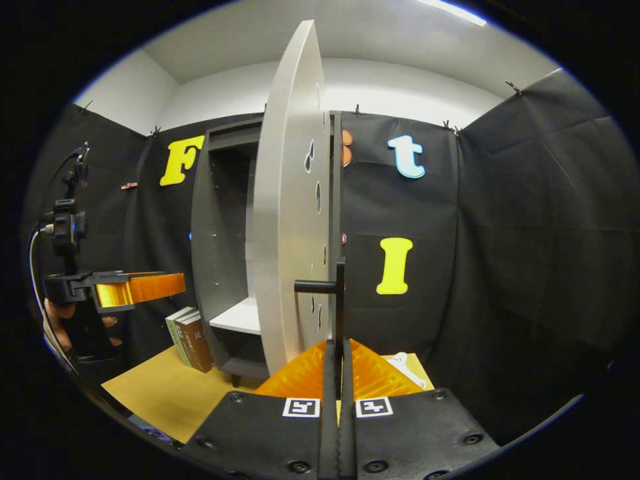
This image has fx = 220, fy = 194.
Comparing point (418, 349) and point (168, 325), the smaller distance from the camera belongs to point (168, 325).
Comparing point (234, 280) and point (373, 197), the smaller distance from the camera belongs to point (234, 280).
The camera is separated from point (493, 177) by 26 inches.
